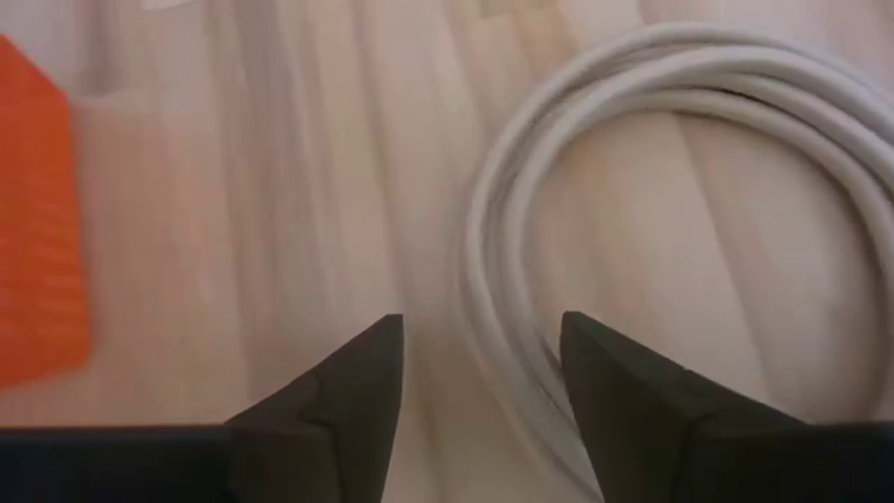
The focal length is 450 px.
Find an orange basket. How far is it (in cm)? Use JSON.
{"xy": [34, 222], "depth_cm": 11.6}
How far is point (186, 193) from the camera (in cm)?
14.4
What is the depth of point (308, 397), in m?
0.064
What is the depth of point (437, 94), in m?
0.145
